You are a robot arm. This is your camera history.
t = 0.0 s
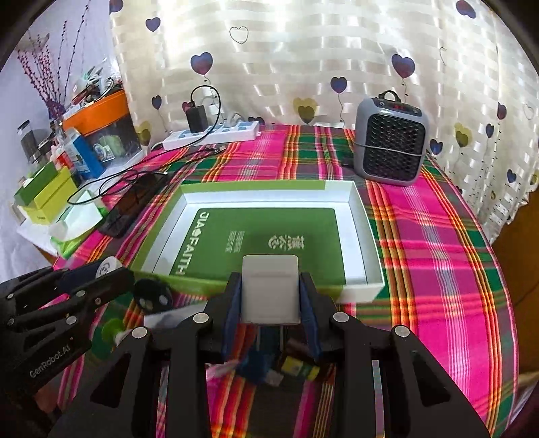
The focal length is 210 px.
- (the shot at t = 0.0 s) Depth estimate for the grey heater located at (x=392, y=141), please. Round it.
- I'd estimate 24 cm.
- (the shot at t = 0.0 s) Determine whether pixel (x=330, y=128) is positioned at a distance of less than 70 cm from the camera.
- yes
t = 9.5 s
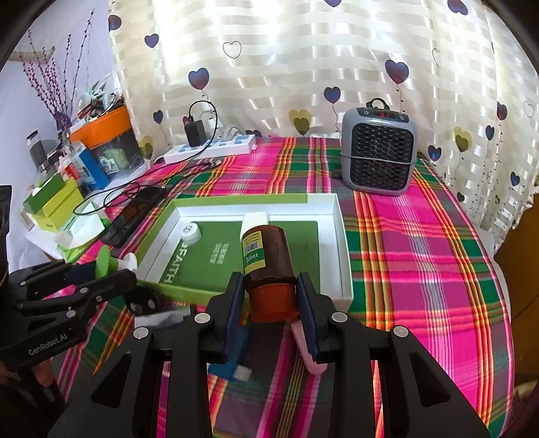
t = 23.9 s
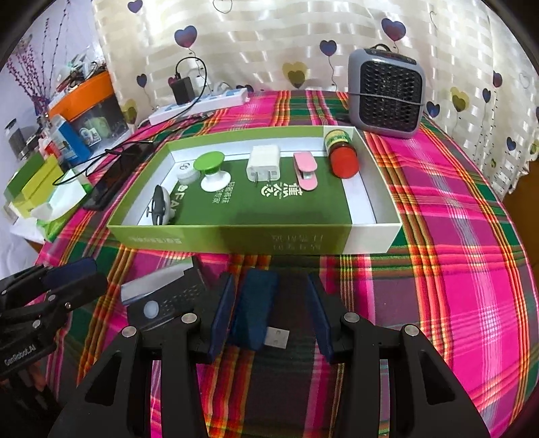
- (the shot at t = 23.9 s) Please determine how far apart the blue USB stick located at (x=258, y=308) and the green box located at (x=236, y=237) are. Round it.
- My estimate is 5 cm.
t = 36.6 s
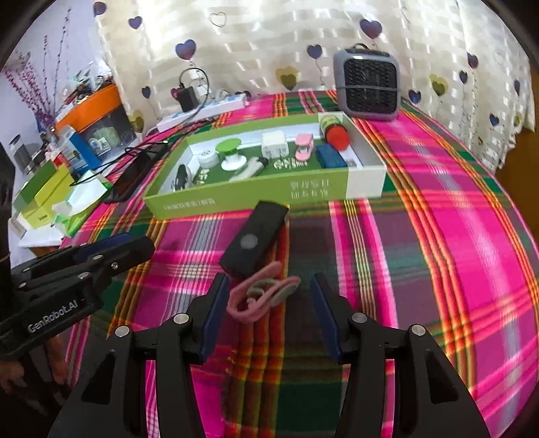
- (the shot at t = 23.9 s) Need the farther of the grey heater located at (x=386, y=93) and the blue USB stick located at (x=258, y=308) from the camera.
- The grey heater, it's more distant.
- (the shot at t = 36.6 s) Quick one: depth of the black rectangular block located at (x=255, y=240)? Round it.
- Around 14 cm.
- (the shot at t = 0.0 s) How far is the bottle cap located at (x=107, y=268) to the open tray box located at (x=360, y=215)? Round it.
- Straight line: 25 cm.
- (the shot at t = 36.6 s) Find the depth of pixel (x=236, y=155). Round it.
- It's roughly 25 cm from the lens.
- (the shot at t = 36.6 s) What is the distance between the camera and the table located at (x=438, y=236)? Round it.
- 14 cm from the camera.
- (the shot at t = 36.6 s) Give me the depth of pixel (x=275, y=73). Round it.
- Somewhere near 45 cm.
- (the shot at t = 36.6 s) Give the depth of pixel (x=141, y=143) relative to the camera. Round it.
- Around 48 cm.
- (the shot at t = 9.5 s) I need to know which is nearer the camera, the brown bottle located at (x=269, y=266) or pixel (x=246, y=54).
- That would be the brown bottle located at (x=269, y=266).
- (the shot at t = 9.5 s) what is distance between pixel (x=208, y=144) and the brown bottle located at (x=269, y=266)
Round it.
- About 44 cm.
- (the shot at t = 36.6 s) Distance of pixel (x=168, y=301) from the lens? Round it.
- Close to 15 cm.
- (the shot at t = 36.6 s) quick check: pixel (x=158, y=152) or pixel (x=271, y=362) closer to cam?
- That's pixel (x=271, y=362).
